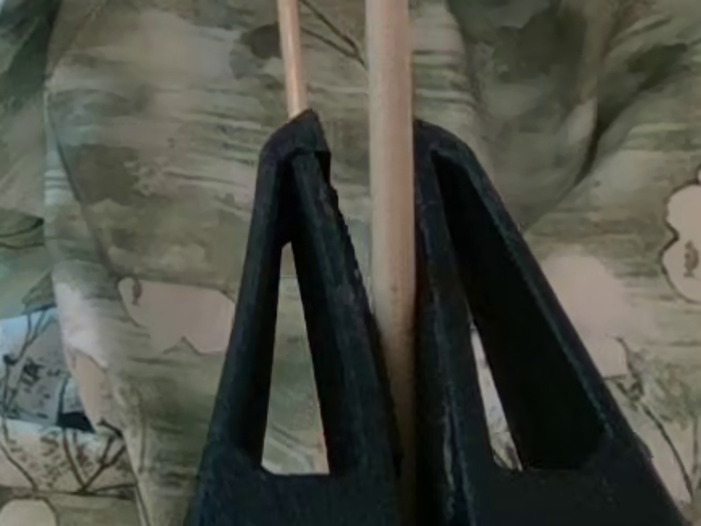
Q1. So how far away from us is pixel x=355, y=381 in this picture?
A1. 0.093 m

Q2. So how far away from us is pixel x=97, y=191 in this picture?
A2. 0.329 m

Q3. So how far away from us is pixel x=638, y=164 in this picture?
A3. 0.268 m

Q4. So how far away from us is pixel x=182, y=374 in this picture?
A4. 0.322 m

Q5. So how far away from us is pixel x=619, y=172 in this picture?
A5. 0.271 m

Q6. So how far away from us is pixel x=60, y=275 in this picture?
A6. 0.324 m

